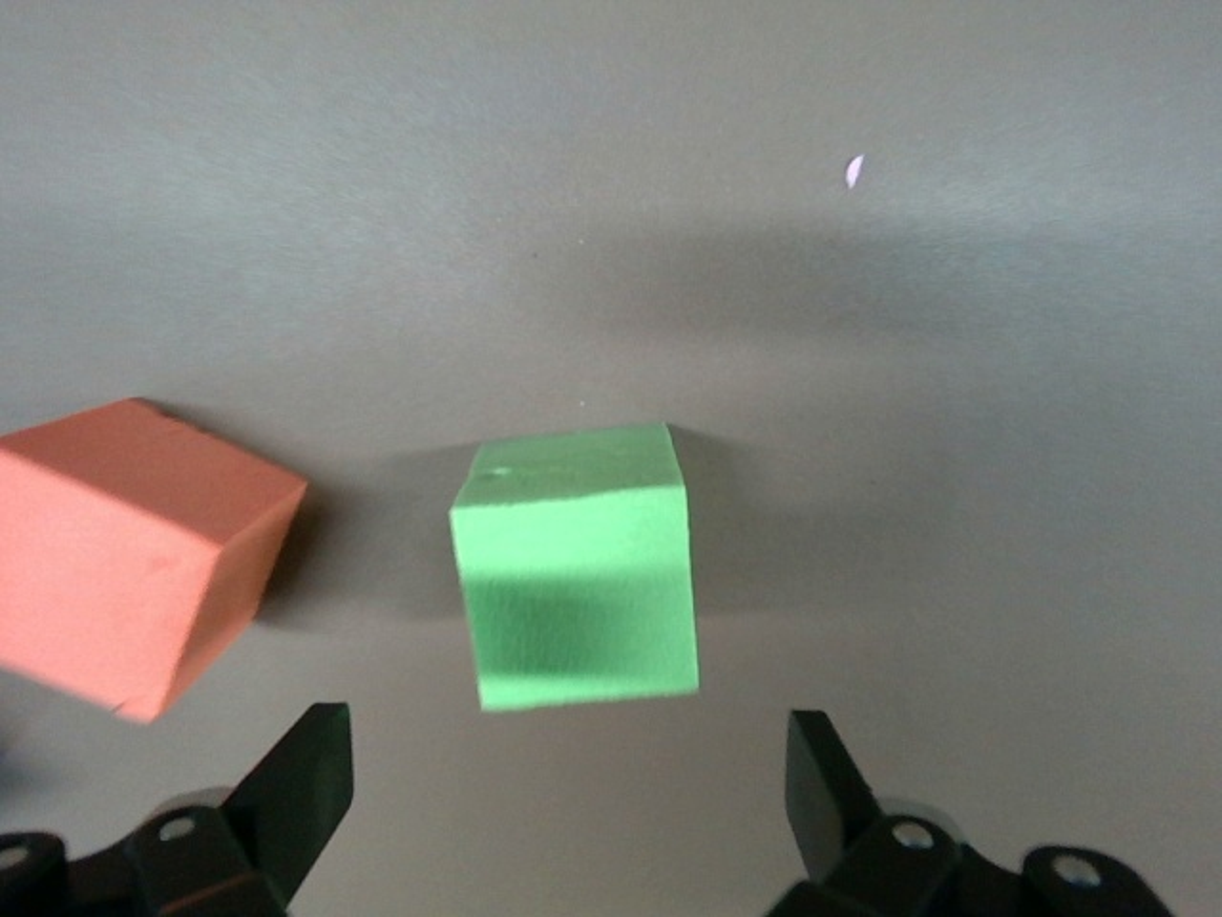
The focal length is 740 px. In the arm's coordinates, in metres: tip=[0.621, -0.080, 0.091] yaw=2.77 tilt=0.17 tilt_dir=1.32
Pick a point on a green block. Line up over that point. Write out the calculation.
Green block: at (579, 568)
Where the gripper would land: (576, 660)
Gap right in the picture ≈ 0.001 m
Gap up in the picture ≈ 0.027 m
Picture right, in the arm's axes = (cos(yaw), sin(yaw)) = (cos(2.77), sin(2.77)) = (-0.932, 0.363)
Picture up, in the arm's axes = (-sin(yaw), cos(yaw)) = (-0.363, -0.932)
Move = gap right × picture right + gap up × picture up = 0.001 × (-0.932, 0.363) + 0.027 × (-0.363, -0.932) = (-0.011, -0.025) m
Target = tip + move = (0.621, -0.080) + (-0.011, -0.025) = (0.610, -0.105) m
Length of the move = √((-0.011)² + (-0.025)²) = 0.027 m
Lined up to begin with (within 0.02 m)? 0.027 ≥ 0.02, so no
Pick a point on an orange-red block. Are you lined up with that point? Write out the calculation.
Orange-red block: at (132, 556)
Where the gripper would land: (576, 660)
Gap right in the picture ≈ -0.113 m
Gap up in the picture ≈ 0.034 m
Picture right, in the arm's axes = (cos(yaw), sin(yaw)) = (cos(2.77), sin(2.77)) = (-0.932, 0.363)
Picture up, in the arm's axes = (-sin(yaw), cos(yaw)) = (-0.363, -0.932)
Move = gap right × picture right + gap up × picture up = -0.113 × (-0.932, 0.363) + 0.034 × (-0.363, -0.932) = (0.093, -0.073) m
Target = tip + move = (0.621, -0.080) + (0.093, -0.073) = (0.714, -0.153) m
Length of the move = √(0.093² + (-0.073)²) = 0.118 m
Lined up (within 0.02 m)? 0.118 ≥ 0.02, so no
